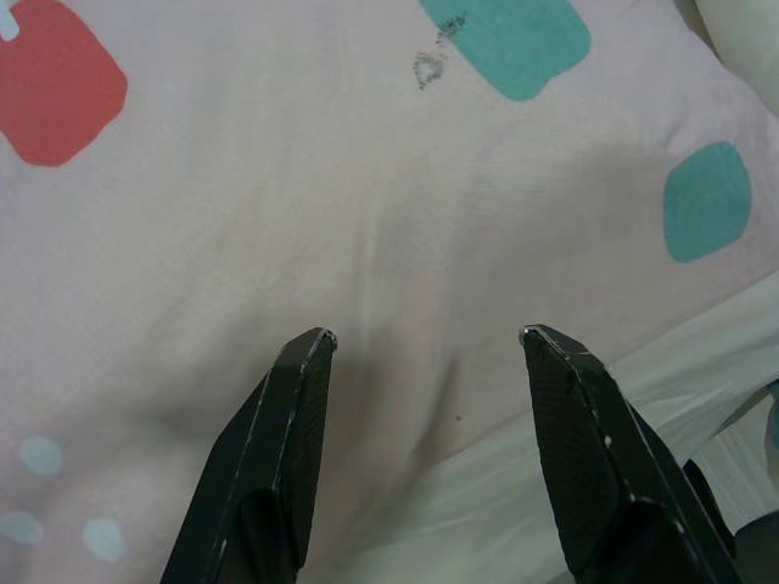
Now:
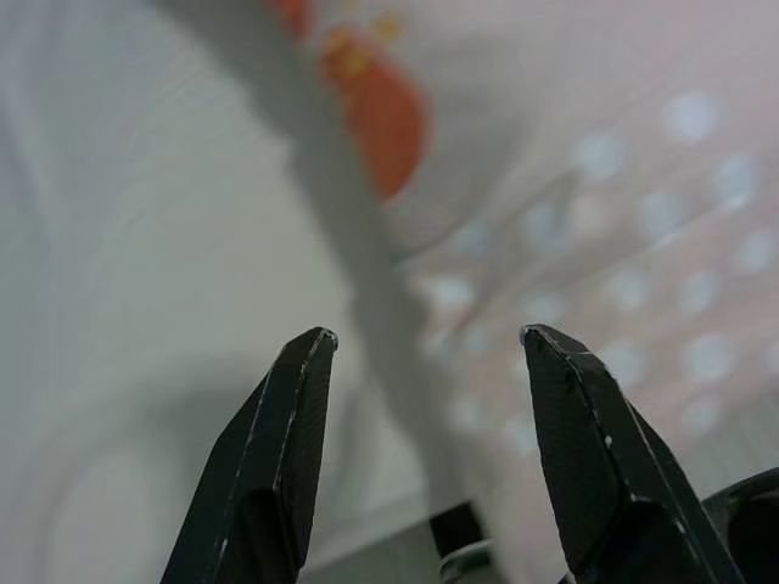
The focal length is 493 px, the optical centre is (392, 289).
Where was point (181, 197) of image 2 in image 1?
out of view
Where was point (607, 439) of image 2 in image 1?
on the gripper
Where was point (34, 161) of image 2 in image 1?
out of view
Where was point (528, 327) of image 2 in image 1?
on the gripper
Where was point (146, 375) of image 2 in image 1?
out of view
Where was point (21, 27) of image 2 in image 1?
out of view
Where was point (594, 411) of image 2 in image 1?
on the gripper
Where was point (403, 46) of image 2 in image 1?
out of view
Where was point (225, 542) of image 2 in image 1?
on the gripper
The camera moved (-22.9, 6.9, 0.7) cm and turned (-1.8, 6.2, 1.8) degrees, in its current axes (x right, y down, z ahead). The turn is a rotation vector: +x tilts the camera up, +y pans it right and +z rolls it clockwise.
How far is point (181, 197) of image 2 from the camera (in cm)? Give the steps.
Match in image 1: out of view, so can't triangulate
Depth by eye ≈ 28.1 cm
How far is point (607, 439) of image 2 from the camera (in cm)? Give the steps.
Match in image 1: it moves with the camera, so can't triangulate
Depth by eye ≈ 7.3 cm
